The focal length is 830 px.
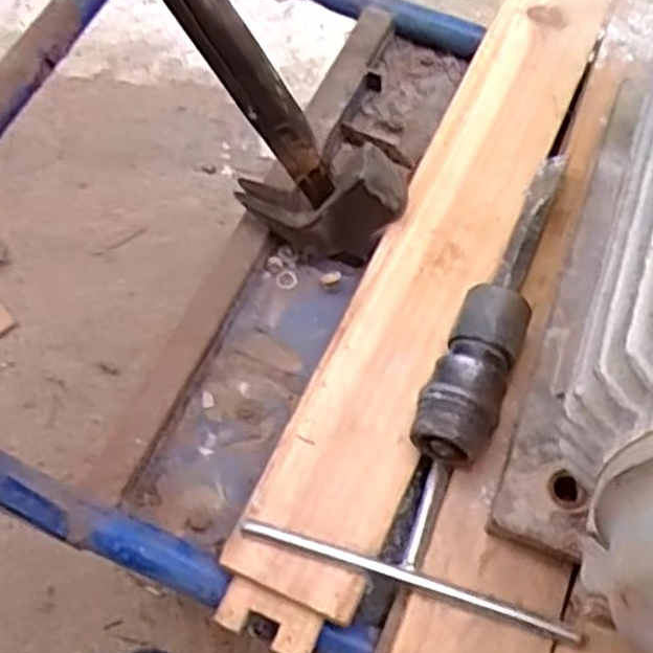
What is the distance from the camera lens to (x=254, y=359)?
0.561m

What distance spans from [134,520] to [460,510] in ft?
0.621

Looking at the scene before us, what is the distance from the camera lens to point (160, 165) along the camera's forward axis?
946 millimetres

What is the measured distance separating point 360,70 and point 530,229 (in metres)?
0.223

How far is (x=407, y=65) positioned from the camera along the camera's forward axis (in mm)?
684

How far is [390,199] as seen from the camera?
532mm

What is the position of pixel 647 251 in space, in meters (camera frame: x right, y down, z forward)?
(0.107, -0.025, 0.273)

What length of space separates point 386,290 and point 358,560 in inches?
6.52

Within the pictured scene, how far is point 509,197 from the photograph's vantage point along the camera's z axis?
1.806 feet

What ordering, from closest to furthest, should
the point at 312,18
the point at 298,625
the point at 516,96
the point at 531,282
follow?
the point at 298,625
the point at 531,282
the point at 516,96
the point at 312,18

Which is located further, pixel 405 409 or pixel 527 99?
pixel 527 99

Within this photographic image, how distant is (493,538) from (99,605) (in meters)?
0.405

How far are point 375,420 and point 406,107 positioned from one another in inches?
11.64

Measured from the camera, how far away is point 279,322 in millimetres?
568

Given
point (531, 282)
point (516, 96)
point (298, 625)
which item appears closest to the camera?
point (298, 625)

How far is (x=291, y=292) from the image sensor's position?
1.912ft

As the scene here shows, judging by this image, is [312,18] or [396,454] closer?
[396,454]

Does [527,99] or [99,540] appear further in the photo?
[527,99]

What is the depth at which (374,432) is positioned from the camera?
1.588 ft

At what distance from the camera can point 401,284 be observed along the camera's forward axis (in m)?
0.524

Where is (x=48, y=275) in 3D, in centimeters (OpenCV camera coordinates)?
(-28.2, -5.2, 85.4)

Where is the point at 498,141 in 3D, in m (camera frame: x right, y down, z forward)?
(0.121, -0.130, 0.575)

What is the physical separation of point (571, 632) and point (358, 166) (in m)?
0.297
